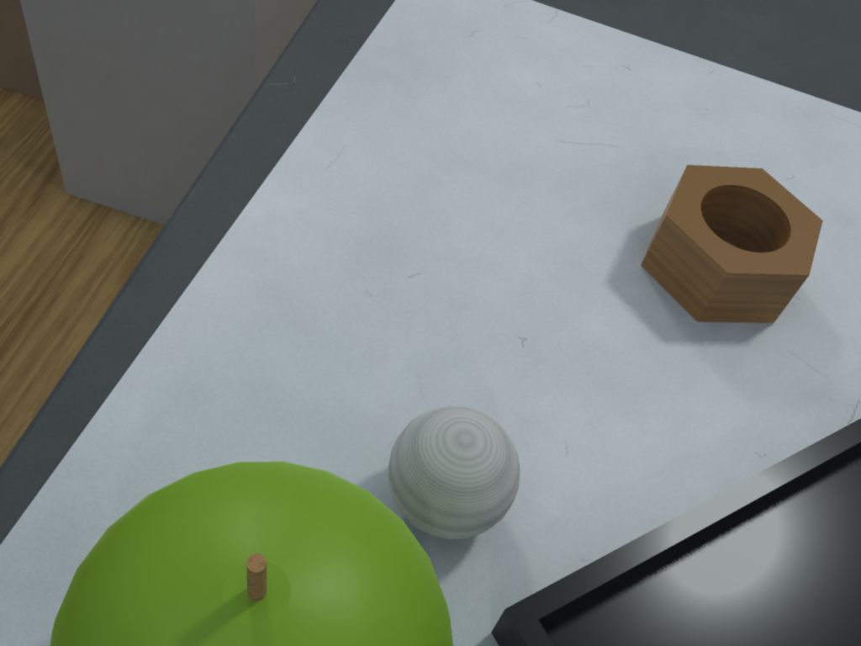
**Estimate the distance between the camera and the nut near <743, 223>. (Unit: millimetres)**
254 millimeters

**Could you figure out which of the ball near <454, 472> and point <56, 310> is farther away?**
point <56, 310>

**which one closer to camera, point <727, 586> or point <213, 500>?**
point <213, 500>

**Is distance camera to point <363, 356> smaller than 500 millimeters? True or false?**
true

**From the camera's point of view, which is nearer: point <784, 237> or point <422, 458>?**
point <422, 458>

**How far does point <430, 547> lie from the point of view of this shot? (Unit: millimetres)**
192 millimeters

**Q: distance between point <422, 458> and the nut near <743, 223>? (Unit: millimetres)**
130 millimeters

